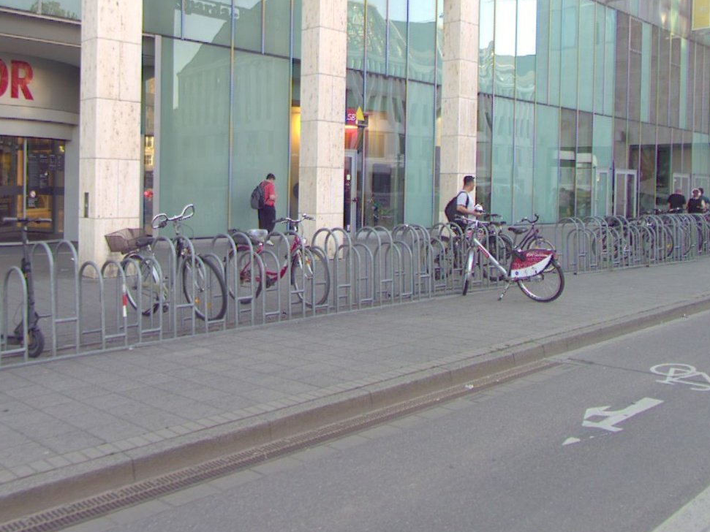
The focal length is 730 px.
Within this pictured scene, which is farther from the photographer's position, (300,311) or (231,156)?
(231,156)

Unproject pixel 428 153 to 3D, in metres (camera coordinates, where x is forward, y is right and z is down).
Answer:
(23.20, 2.22, -3.41)

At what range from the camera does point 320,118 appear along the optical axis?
571 inches

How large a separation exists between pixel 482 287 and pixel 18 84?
10.6 m

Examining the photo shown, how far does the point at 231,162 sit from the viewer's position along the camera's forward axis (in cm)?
1696

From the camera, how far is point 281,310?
8.57 metres

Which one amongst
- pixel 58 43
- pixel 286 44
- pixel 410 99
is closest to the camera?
pixel 58 43

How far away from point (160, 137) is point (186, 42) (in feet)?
7.46

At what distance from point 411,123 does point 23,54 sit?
11744 millimetres

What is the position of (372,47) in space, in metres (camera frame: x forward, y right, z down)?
(20.70, 0.47, -6.01)

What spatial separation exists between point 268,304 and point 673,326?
4463mm

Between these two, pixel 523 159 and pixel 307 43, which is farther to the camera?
pixel 523 159

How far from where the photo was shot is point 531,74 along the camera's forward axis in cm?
2782

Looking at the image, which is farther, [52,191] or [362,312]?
[52,191]

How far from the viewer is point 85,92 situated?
10.7 meters

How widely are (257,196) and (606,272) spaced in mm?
7539

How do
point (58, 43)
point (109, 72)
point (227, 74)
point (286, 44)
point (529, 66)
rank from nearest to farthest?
point (109, 72) < point (58, 43) < point (227, 74) < point (286, 44) < point (529, 66)

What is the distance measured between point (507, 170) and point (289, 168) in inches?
431

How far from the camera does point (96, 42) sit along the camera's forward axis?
413 inches

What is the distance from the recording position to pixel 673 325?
8989 millimetres

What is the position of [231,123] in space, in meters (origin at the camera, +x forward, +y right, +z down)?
(16.88, -2.93, -3.24)

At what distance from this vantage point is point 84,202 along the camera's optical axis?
10.9m

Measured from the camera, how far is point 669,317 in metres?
9.57
